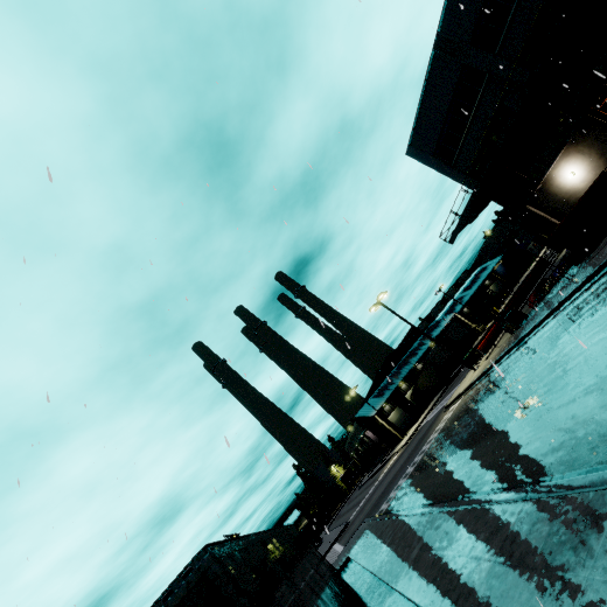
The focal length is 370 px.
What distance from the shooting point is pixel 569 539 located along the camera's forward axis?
4761 mm

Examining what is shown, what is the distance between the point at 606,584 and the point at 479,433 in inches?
479

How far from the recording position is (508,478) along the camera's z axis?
351 inches

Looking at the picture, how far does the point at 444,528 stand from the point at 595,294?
10.3 m

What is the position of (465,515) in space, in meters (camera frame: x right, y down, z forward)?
(4.07, 5.32, 8.96)

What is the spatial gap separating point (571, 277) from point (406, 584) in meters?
18.6

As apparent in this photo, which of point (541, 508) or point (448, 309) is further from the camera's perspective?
point (448, 309)

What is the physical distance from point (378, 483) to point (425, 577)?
37.9m

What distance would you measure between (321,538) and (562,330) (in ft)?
234

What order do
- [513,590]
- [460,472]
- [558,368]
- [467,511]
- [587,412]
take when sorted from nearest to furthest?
[513,590] → [587,412] → [467,511] → [558,368] → [460,472]

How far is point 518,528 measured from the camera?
6167mm

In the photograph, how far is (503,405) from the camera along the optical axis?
1446 centimetres

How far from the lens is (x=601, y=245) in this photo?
60.6 feet

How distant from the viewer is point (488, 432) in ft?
44.9

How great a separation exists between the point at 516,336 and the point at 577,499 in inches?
758

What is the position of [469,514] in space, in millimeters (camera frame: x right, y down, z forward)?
(4079, 5155, 8731)

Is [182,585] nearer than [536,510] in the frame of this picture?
Yes

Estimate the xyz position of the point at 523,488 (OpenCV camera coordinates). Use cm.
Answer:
(434, 365, 700)

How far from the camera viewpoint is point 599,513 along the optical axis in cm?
459

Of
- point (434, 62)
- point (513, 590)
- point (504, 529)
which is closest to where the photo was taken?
point (513, 590)

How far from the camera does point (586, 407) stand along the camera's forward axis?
769 centimetres

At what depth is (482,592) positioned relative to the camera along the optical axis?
5795 mm

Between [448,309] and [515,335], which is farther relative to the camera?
[448,309]
